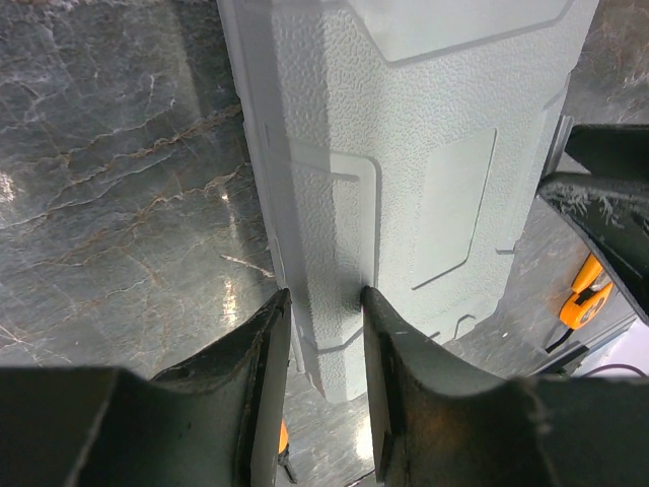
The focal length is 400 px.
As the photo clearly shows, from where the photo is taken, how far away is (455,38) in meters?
0.103

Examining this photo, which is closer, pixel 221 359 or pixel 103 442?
pixel 103 442

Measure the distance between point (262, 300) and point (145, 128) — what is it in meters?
0.097

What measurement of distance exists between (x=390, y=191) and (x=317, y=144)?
3.2 centimetres

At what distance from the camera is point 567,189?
16.5 cm

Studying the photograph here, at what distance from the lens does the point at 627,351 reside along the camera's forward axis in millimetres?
797

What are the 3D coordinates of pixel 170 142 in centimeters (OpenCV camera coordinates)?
(-5.2, -3.3, 12.8)

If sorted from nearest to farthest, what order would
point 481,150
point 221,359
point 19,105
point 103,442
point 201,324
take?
point 103,442, point 221,359, point 19,105, point 481,150, point 201,324

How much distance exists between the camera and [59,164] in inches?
4.51

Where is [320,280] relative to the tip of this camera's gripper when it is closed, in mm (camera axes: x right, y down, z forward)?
(-1, -8, -16)

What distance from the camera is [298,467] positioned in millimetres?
320

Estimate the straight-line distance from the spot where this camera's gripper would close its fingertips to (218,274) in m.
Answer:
0.049

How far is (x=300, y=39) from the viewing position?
0.085m

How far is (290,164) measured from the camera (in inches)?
4.13

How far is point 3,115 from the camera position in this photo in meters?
0.102

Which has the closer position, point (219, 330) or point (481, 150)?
point (481, 150)

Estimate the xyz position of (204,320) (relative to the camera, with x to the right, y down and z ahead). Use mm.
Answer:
(-57, 34, 178)

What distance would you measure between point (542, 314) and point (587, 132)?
30.6 cm

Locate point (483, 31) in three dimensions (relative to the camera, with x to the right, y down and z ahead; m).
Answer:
(0.041, -0.057, 0.106)

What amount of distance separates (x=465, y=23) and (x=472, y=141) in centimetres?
3.9

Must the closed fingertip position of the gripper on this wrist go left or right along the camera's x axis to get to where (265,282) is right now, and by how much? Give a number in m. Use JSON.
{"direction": "left", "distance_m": 0.028}

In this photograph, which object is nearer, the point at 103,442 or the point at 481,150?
the point at 103,442

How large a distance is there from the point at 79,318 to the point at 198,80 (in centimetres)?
9.6

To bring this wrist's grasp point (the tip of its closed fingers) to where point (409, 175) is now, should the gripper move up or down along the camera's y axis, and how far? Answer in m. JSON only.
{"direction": "up", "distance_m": 0.041}

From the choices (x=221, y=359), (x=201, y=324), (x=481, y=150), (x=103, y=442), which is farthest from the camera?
(x=201, y=324)

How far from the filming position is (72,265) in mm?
133

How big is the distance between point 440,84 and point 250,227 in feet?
0.299
